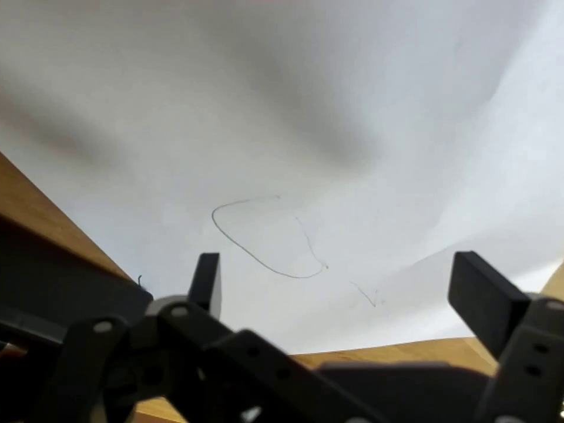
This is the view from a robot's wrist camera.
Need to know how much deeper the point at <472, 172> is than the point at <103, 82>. Approximately 3.5 centimeters
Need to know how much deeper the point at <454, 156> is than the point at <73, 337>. Approximately 6.3 centimeters
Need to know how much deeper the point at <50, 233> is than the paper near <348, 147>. Approximately 3.8 centimeters
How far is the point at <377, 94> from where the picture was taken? Approximately 14.2 centimeters
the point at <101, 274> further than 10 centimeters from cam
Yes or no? Yes
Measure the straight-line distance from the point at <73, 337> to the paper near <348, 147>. Approximately 10.9 centimeters
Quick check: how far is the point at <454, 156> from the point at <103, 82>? Approximately 12.6 centimeters
